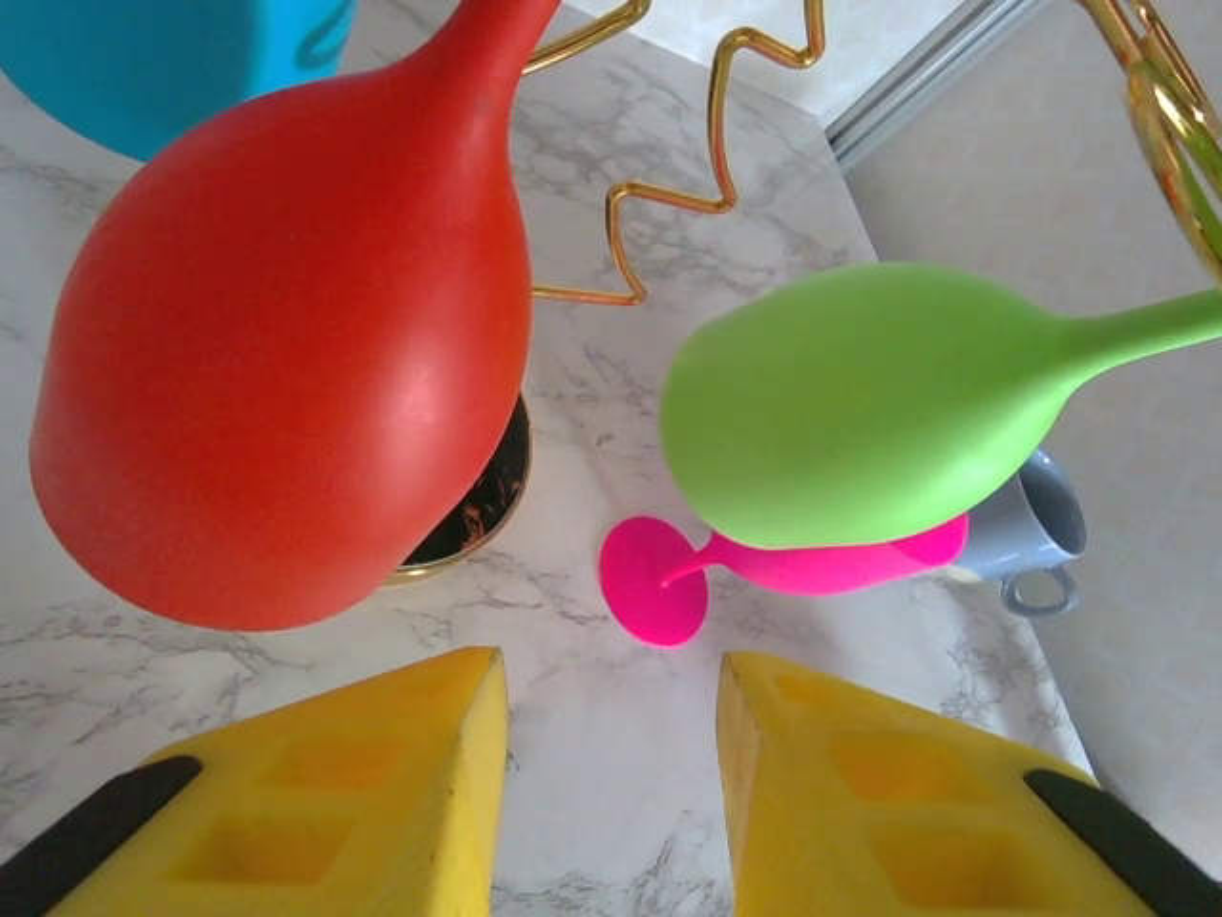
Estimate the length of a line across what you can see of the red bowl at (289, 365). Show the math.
Real size ~ 7.1 cm
Opposite edges: (63, 287), (527, 326)
Size in pixels = sqrt((527 - 63)**2 + (326 - 287)**2) = 466 px
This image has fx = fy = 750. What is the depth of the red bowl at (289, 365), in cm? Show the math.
Depth = focal length * real size / size in pixels = 750 * 7.1 / 466 = 11.4 cm
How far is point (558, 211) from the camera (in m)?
0.50
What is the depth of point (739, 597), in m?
0.45
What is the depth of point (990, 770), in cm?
6.4
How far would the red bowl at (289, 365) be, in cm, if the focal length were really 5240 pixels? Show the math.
Depth = focal length * real size / size in pixels = 5240 * 7.1 / 466 = 79.8 cm
